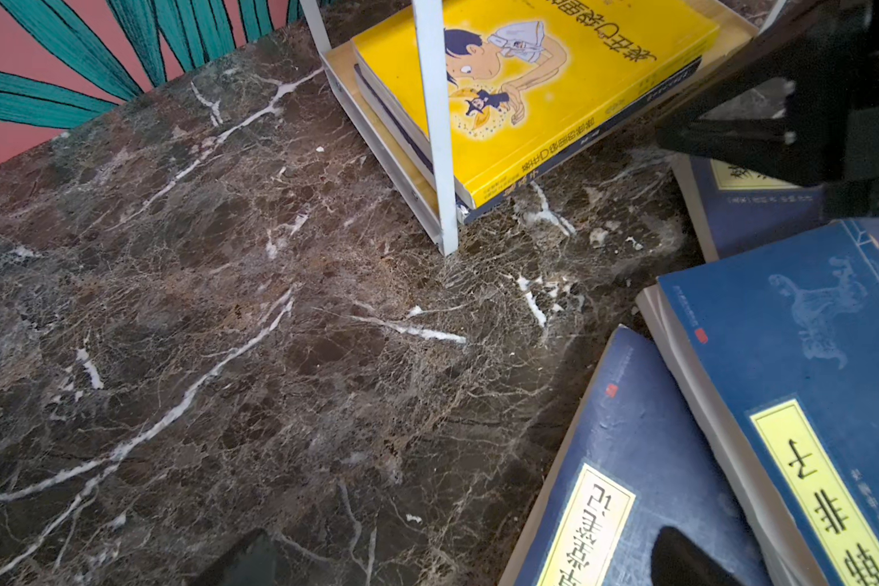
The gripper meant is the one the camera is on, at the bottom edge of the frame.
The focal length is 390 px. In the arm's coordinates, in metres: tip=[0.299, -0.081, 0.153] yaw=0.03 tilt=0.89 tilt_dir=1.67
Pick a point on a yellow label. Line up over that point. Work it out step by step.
Yellow label: at (575, 567)
Where the gripper would land: (478, 530)
Error right in the picture ≈ 0.049 m
Error up in the picture ≈ -0.015 m
Picture right, in the arm's axes = (cos(yaw), sin(yaw)) = (cos(0.03), sin(0.03)) = (1.000, 0.030)
Picture up, in the arm's axes = (-sin(yaw), cos(yaw)) = (-0.030, 1.000)
Move = error right * picture right + error up * picture up = 0.049 * (1.000, 0.030) + (-0.015) * (-0.030, 1.000) = (0.049, -0.014) m
Target = tip + move = (0.299, -0.081) + (0.049, -0.014) = (0.348, -0.095) m
Distance to move = sqrt(0.049^2 + (-0.014)^2) = 0.051 m
Already lined up (within 0.02 m)? 0.051 >= 0.02, so no
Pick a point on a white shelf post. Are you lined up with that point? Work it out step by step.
White shelf post: at (437, 115)
Where the gripper would land: (478, 530)
Error right in the picture ≈ -0.008 m
Error up in the picture ≈ 0.168 m
Picture right, in the arm's axes = (cos(yaw), sin(yaw)) = (cos(0.03), sin(0.03)) = (1.000, 0.030)
Picture up, in the arm's axes = (-sin(yaw), cos(yaw)) = (-0.030, 1.000)
Move = error right * picture right + error up * picture up = -0.008 * (1.000, 0.030) + 0.168 * (-0.030, 1.000) = (-0.013, 0.168) m
Target = tip + move = (0.299, -0.081) + (-0.013, 0.168) = (0.286, 0.087) m
Distance to move = sqrt((-0.013)^2 + 0.168^2) = 0.169 m
Lined up (within 0.02 m)? 0.169 >= 0.02, so no
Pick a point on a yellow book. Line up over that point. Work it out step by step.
Yellow book: at (545, 86)
Where the gripper would land: (478, 530)
Error right in the picture ≈ 0.055 m
Error up in the picture ≈ 0.246 m
Picture right, in the arm's axes = (cos(yaw), sin(yaw)) = (cos(0.03), sin(0.03)) = (1.000, 0.030)
Picture up, in the arm's axes = (-sin(yaw), cos(yaw)) = (-0.030, 1.000)
Move = error right * picture right + error up * picture up = 0.055 * (1.000, 0.030) + 0.246 * (-0.030, 1.000) = (0.048, 0.248) m
Target = tip + move = (0.299, -0.081) + (0.048, 0.248) = (0.347, 0.167) m
Distance to move = sqrt(0.048^2 + 0.248^2) = 0.253 m
Already lined up (within 0.02 m)? 0.253 >= 0.02, so no
